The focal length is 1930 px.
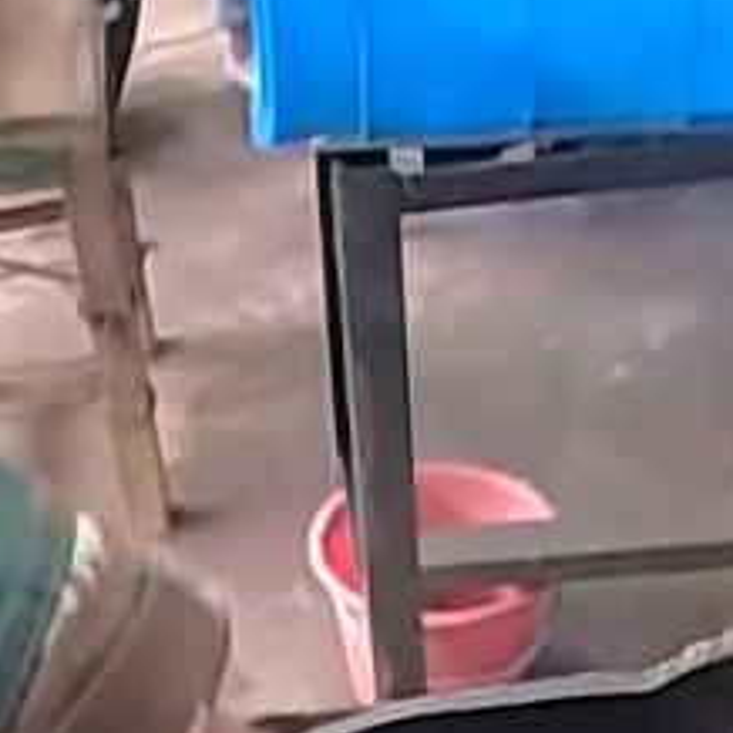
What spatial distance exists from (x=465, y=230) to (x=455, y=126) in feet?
4.21

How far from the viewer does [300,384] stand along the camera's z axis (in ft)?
7.69

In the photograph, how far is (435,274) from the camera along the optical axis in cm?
243.3

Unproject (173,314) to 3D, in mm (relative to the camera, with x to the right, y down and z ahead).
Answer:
(-236, -63, 2371)

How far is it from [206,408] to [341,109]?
1.18m

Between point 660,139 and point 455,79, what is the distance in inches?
5.08

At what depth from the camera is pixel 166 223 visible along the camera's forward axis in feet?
9.16

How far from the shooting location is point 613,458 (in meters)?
2.22

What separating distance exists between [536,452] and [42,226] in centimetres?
62.6

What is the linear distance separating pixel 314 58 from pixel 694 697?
2.410 ft

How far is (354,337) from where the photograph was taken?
123.7 cm

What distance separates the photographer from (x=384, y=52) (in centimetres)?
114.2

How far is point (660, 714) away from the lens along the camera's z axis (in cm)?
46.4

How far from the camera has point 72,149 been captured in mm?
1801

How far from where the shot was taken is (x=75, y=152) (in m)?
1.81

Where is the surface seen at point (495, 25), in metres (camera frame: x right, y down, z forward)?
(0.075, -0.196, 1.136)

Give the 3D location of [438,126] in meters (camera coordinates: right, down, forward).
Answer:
(0.043, -0.143, 1.167)
